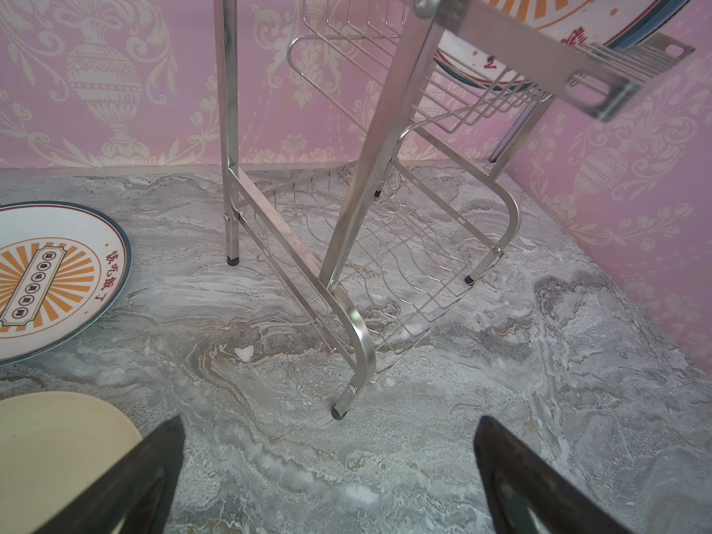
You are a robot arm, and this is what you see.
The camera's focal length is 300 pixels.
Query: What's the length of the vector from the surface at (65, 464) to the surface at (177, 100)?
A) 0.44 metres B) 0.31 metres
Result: A
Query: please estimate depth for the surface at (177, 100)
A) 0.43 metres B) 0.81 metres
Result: A
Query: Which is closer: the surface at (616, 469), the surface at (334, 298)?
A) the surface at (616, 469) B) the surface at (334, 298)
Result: B
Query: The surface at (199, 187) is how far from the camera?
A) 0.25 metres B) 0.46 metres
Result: B
